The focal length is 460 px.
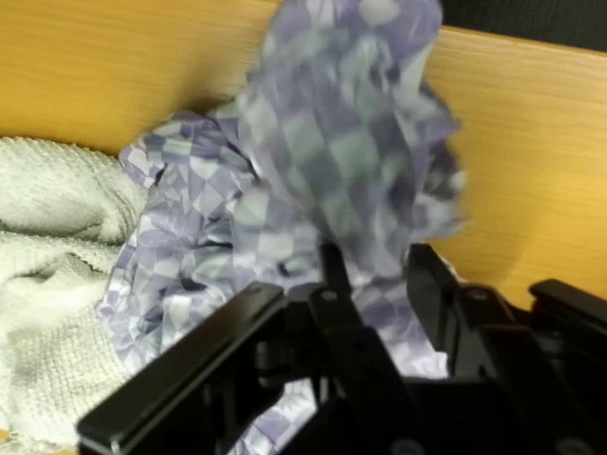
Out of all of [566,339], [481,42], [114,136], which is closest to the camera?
[566,339]

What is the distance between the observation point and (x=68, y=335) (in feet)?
0.993

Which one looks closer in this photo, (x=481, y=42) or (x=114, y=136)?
(x=481, y=42)

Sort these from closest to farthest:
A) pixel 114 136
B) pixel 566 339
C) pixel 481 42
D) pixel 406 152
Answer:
pixel 566 339 → pixel 406 152 → pixel 481 42 → pixel 114 136

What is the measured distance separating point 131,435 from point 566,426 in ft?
0.229

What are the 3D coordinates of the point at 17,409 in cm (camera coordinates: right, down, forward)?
(-18.0, 11.5, 29.1)

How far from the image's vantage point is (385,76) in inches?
6.65

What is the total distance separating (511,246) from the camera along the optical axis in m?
0.309

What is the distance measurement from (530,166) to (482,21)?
0.750m

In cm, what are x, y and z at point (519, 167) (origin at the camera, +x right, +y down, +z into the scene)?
(13.5, -3.7, 29.1)

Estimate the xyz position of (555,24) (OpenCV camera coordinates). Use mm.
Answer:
(489, -394, 906)

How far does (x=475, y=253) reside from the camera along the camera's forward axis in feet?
1.022

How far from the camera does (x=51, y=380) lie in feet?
0.963

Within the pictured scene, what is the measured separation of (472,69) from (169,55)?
0.180m

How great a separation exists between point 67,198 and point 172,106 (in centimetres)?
9.2

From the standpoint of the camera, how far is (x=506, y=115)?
28.0 centimetres

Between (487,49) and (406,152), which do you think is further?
(487,49)

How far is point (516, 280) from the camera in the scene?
317 millimetres

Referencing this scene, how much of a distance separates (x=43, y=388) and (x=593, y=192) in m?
0.368

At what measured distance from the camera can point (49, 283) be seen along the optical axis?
11.45 inches

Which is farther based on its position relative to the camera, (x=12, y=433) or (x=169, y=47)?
(x=12, y=433)

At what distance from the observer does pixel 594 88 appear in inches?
10.72

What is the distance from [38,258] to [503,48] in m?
0.307
